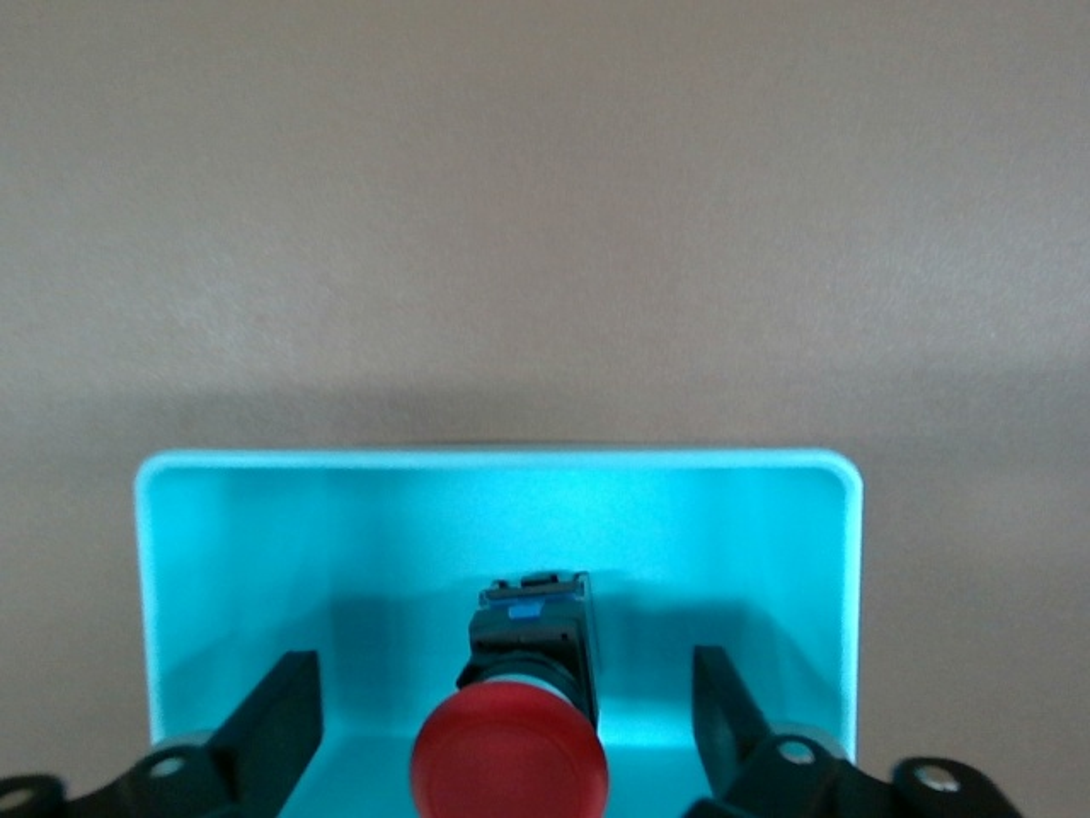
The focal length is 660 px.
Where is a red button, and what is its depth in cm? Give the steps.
Location: (504, 750)
Endpoints: (414, 749), (602, 749)
Size in pixels = 602 - 414 = 188 px
Physical size ~ 3.5 cm
Depth = focal length * physical size / size in pixels = 660 * 3.5 / 188 = 12.3 cm
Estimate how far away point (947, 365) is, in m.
0.184
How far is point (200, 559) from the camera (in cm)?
14.3
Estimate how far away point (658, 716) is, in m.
0.198
